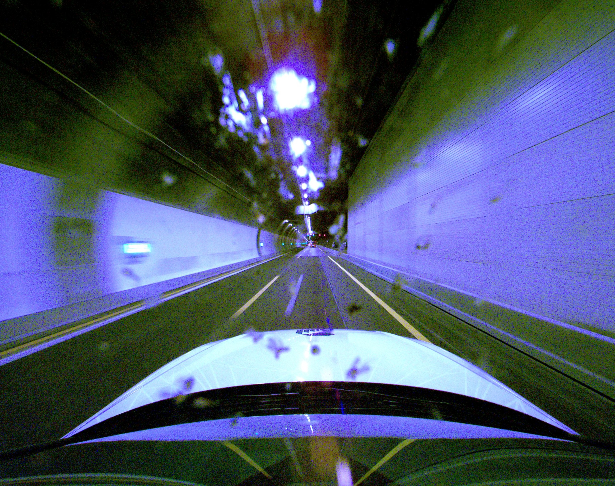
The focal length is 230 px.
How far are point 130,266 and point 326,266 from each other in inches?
396

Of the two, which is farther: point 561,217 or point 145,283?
point 145,283

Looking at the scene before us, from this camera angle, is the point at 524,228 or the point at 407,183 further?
the point at 407,183

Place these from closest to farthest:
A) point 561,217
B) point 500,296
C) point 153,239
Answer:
point 561,217 → point 500,296 → point 153,239

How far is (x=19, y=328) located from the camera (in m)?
4.03

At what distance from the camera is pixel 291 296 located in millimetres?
6676

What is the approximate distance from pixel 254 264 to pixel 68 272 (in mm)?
11610

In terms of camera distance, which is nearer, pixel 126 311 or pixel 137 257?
pixel 126 311

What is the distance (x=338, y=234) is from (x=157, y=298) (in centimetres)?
6890

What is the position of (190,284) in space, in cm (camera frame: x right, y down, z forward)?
(-450, 157, 856)

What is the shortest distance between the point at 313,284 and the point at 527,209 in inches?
242

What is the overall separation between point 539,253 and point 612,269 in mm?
938

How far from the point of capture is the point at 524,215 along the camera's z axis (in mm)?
4022

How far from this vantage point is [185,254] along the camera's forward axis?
11.0 meters

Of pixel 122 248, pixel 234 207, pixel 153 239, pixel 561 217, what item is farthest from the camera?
pixel 234 207

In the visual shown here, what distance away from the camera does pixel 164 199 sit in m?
9.08

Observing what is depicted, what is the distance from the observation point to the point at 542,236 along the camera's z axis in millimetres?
3718

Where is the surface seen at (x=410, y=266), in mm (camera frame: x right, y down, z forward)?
(3758, 933, 8793)

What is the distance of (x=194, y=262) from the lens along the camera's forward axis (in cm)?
1170

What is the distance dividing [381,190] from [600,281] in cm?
1017

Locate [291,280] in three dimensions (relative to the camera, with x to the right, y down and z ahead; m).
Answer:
(-0.84, 1.57, 9.50)

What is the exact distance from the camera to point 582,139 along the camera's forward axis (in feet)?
10.4

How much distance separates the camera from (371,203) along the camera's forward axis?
14891 mm
